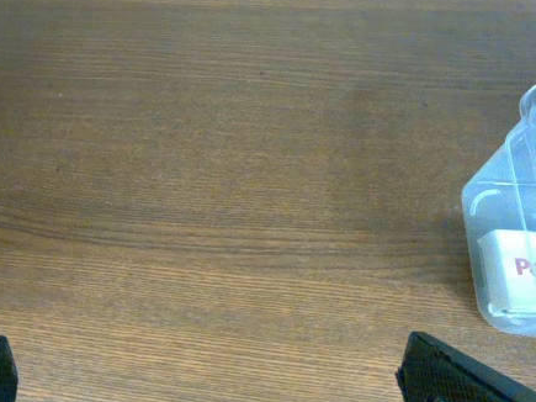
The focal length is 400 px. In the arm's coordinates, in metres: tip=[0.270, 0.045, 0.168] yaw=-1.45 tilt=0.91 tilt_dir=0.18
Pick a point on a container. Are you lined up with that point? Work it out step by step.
Container: at (535, 192)
Going straight down, the gripper lands at: (229, 390)
Offset right in the picture ≈ 0.173 m
Offset up in the picture ≈ 0.098 m
Picture right, in the arm's axes = (cos(yaw), sin(yaw)) = (cos(-1.45), sin(-1.45)) = (0.121, -0.993)
Picture up, in the arm's axes = (-sin(yaw), cos(yaw)) = (0.993, 0.121)
Move = offset right · picture right + offset up · picture up = 0.173 · (0.121, -0.993) + 0.098 · (0.993, 0.121) = (0.118, -0.160) m
Target = tip + move = (0.270, 0.045) + (0.118, -0.160) = (0.388, -0.115) m
Length of the move = √(0.118² + (-0.160)²) = 0.199 m
Lined up (within 0.02 m)? 0.199 ≥ 0.02, so no
